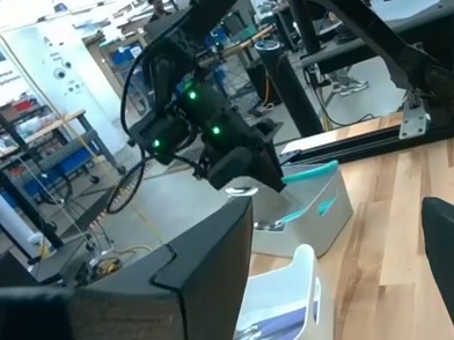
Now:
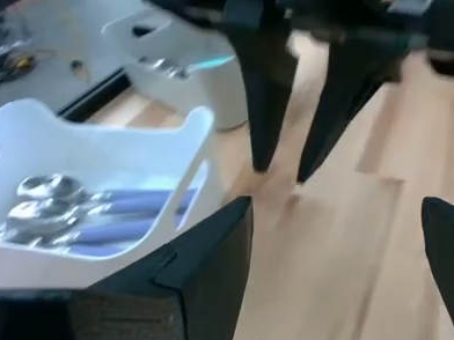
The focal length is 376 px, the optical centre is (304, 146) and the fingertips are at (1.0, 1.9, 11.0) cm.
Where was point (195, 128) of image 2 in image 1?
[304, 259]
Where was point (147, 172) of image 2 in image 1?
[277, 303]
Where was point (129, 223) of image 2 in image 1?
out of view
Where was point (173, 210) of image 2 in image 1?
[312, 317]
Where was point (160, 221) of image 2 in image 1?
[306, 326]
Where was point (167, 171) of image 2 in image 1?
[291, 296]
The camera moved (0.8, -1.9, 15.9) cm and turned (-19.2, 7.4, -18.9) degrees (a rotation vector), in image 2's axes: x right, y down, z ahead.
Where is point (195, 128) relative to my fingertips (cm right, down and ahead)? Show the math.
Match in image 1: (304, 259)
Lens distortion: small
Corrected for the turn = (304, 259) rotated by (19.2, -7.4, 18.9) degrees = (241, 119)
Disparity in x = 241 - 195 = 46 px
Pixels from centre = 241 - 304 = -63 px
Depth = (focal length * move right - pixels from centre * move ahead) / disparity = (376 * 0.8 - (-63) * 15.9) / 46 = (300.8 - (-1001.7)) / 46 = 1302.5 / 46 = 28.3 cm
Right of the camera = (x - centre x) * depth / focal length = (195 - 304) * 28.3 / 376 = -8.2 cm
Down from the camera = (y - centre y) * depth / focal length = (128 - 146) * 28.3 / 376 = -1.4 cm
From the fingertips = (right, down, depth) - fingertips = (-8.2, -1.4, 28.3) - (1.0, 1.9, 11.0) = (-9.2, -3.3, 17.3) cm
Between the fingers? no
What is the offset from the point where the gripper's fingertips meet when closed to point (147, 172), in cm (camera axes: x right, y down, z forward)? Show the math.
Match in image 1: (277, 303)
Lens distortion: small
Corrected for the turn = (277, 303) rotated by (19.2, -7.4, 18.9) degrees = (204, 149)
Disparity in x = 204 - 147 = 57 px
Pixels from centre = 204 - 304 = -100 px
Depth = (focal length * move right - pixels from centre * move ahead) / disparity = (376 * 0.8 - (-100) * 15.9) / 57 = (300.8 - (-1590)) / 57 = 1890.8 / 57 = 33.2 cm
Right of the camera = (x - centre x) * depth / focal length = (147 - 304) * 33.2 / 376 = -13.9 cm
Down from the camera = (y - centre y) * depth / focal length = (172 - 146) * 33.2 / 376 = 2.3 cm
From the fingertips = (right, down, depth) - fingertips = (-13.9, 2.3, 33.2) - (1.0, 1.9, 11.0) = (-14.9, 0.4, 22.2) cm
Between the fingers? no
